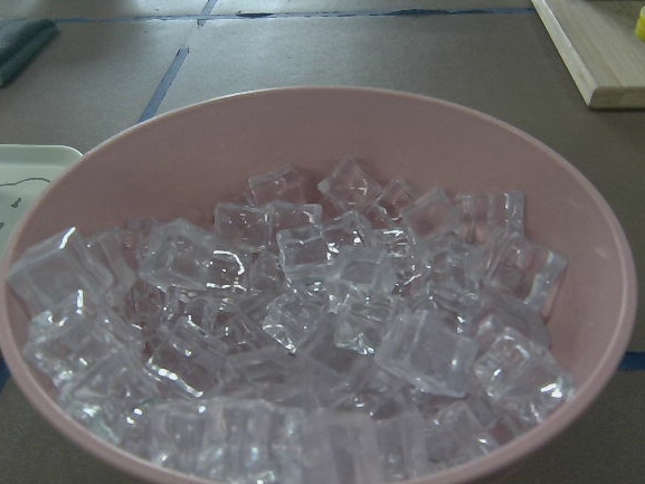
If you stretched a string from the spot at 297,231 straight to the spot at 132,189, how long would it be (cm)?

Roughly 7.7 centimeters.

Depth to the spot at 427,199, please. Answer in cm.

Roughly 23.8 centimeters.

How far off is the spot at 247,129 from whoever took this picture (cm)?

Roughly 24.8 centimeters.

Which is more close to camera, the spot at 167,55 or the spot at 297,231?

The spot at 297,231.

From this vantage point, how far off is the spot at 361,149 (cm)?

Roughly 25.2 centimeters.

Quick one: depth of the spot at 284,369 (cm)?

Roughly 20.3 centimeters.

